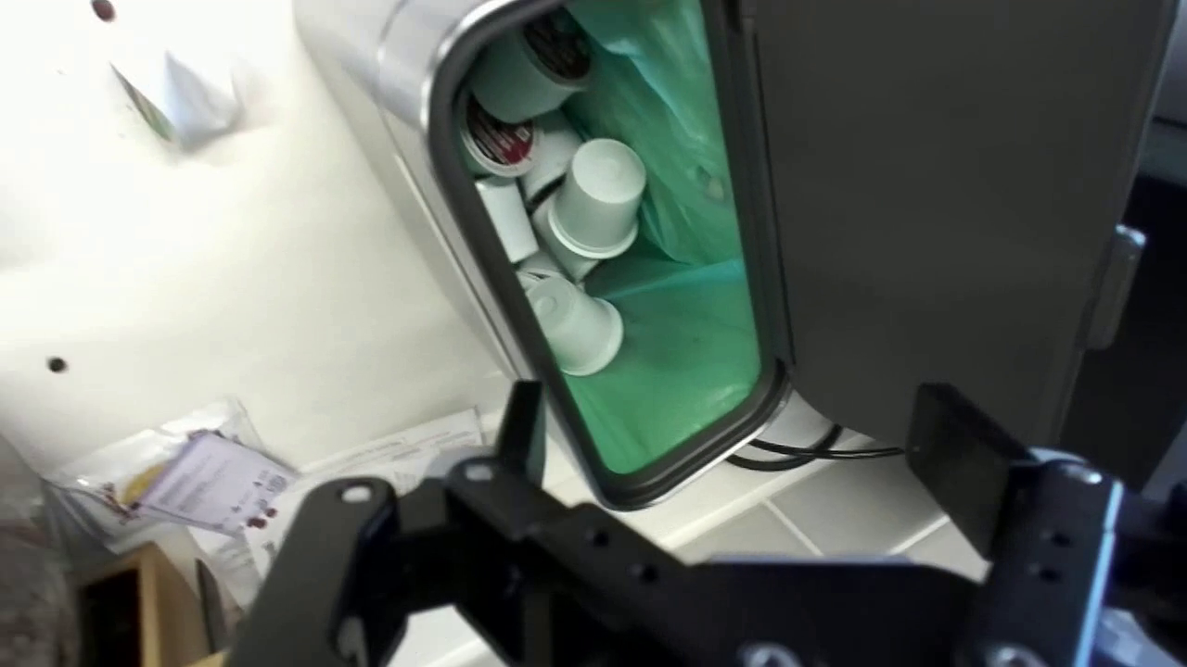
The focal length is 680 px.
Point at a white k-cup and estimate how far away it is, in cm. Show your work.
Pixel: (579, 318)
Opposite edges: (560, 278), (602, 368)
Span in the image = √((602 - 560)² + (368 - 278)²) = 99 px
Real span ≈ 5.9 cm
Depth = focal length × real span / span in the image = 680 × 5.9 / 99 = 40.5 cm
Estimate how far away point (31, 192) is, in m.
0.325
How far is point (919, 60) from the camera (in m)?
0.195
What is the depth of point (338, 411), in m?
0.467
